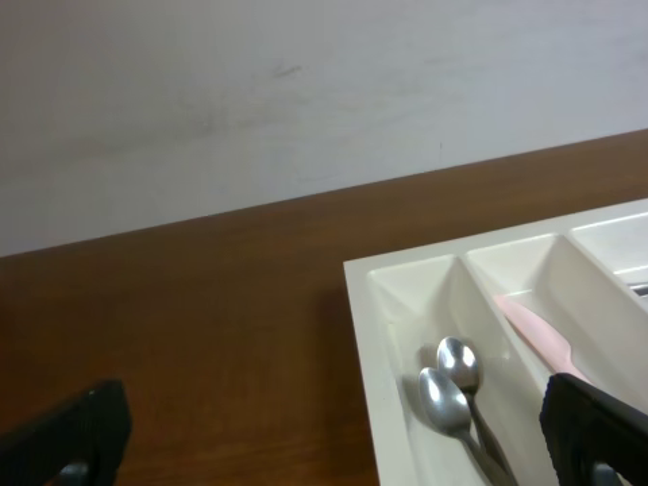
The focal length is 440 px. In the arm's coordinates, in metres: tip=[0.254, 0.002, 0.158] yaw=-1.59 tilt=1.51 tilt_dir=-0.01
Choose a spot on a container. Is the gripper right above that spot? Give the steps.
Container: pixel (375, 324)
Where the gripper would land: below the image
Offset right in the image ≈ 0.002 m
Offset up in the image ≈ 0.163 m
Image right, in the arm's axes = (cos(yaw), sin(yaw)) = (cos(-1.59), sin(-1.59)) = (-0.019, -1.000)
Image up, in the arm's axes = (-sin(yaw), cos(yaw)) = (1.000, -0.019)
Move = offset right × image right + offset up × image up = 0.002 × (-0.019, -1.000) + 0.163 × (1.000, -0.019) = (0.163, -0.005) m
Goal = tip + move = (0.254, 0.002) + (0.163, -0.005) = (0.417, -0.003) m
Length of the move = √(0.163² + (-0.005)²) = 0.163 m
Lined up (within 0.02 m)? 0.163 ≥ 0.02, so no
